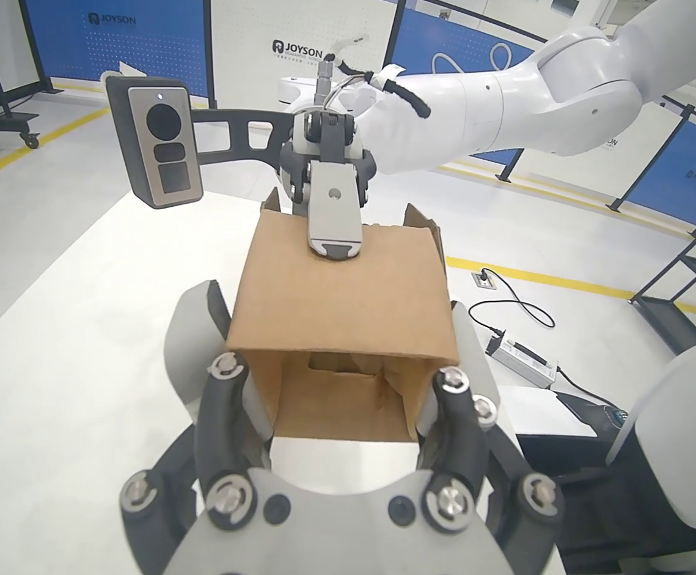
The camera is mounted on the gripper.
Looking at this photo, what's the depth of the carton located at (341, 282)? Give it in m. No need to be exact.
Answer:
0.1 m from the camera.
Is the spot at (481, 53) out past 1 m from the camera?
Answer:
yes
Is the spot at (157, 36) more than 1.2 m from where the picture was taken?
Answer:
yes
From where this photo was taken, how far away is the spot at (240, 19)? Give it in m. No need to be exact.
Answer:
Close to 2.2 m.
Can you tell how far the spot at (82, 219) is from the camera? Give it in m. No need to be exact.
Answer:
I'd say 1.3 m.
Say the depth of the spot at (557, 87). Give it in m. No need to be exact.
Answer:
About 0.3 m from the camera.
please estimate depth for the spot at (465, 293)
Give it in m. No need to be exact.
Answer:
The spot at (465, 293) sits about 1.6 m away.
